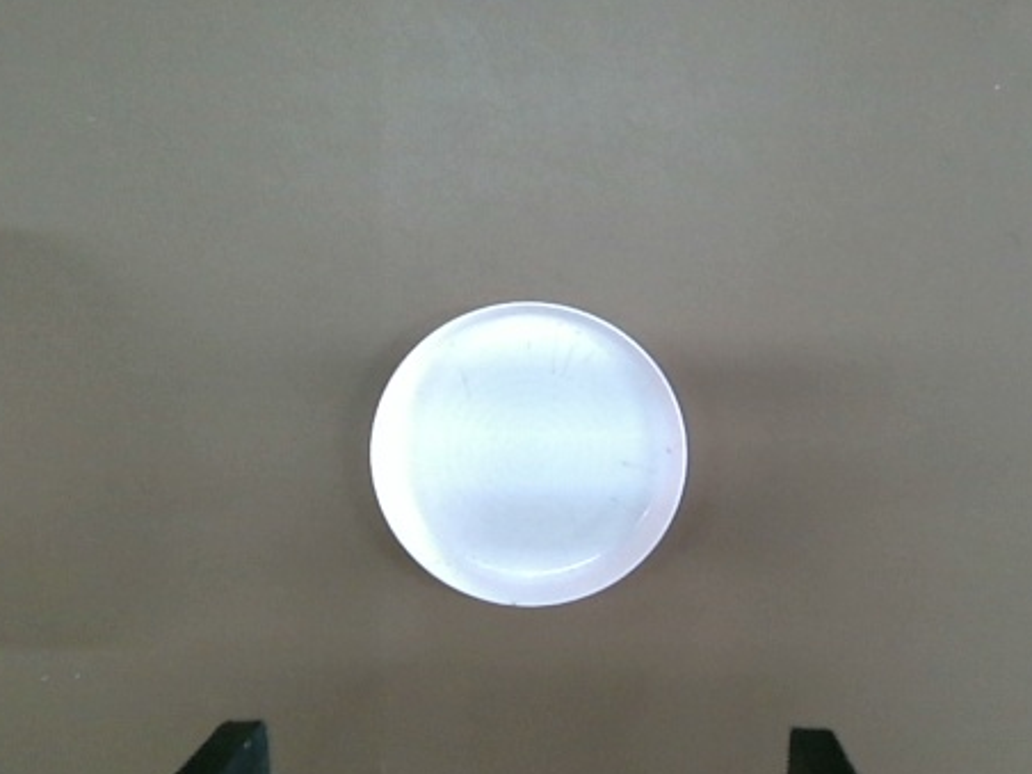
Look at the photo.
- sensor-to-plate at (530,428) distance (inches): 20.9
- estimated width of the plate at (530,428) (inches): 7.3
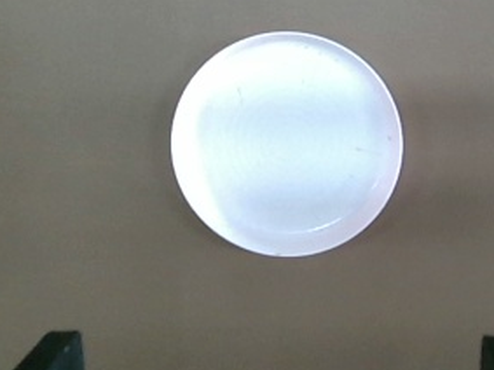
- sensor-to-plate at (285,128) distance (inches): 21.8
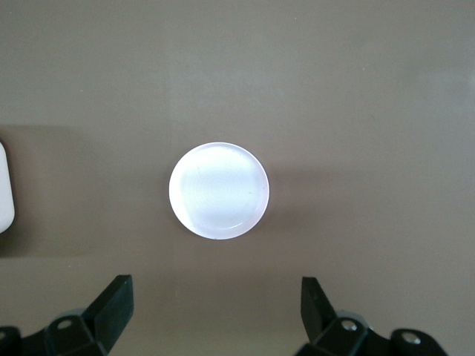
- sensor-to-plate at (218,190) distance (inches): 21.5
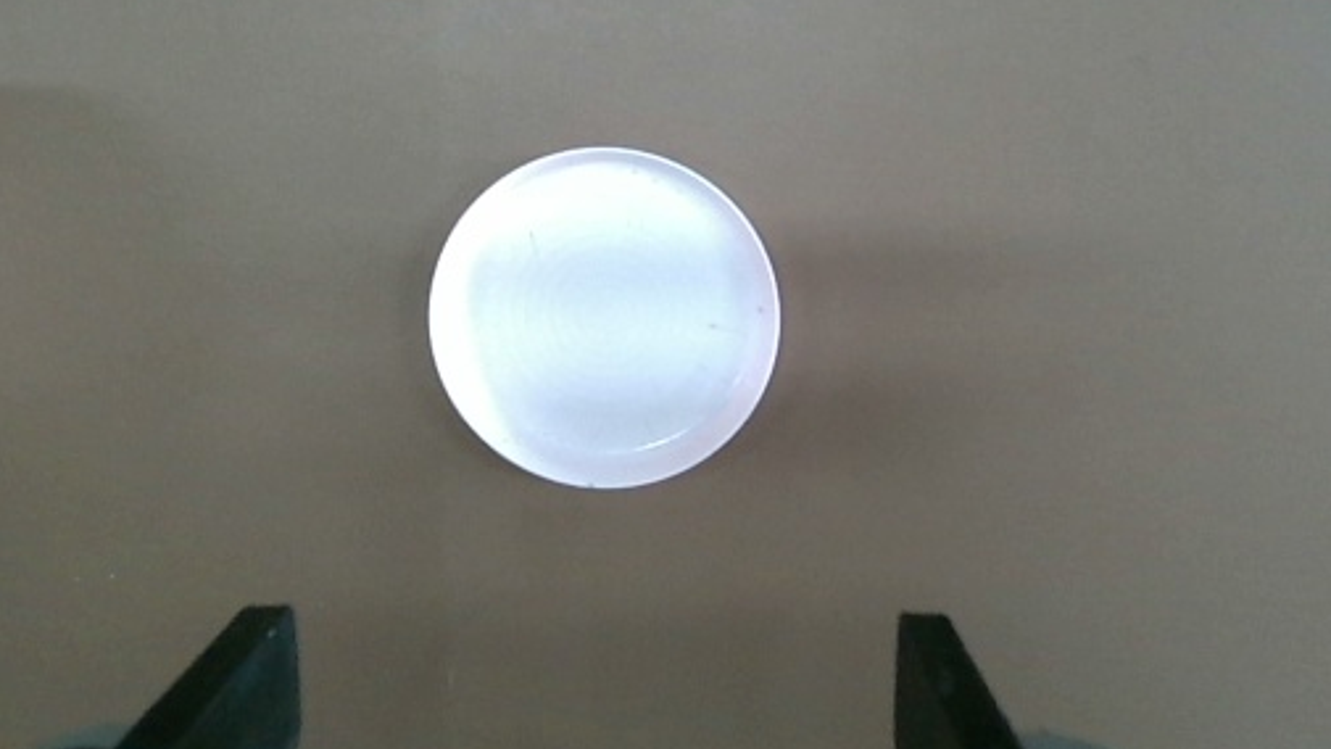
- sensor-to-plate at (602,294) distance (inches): 21.8
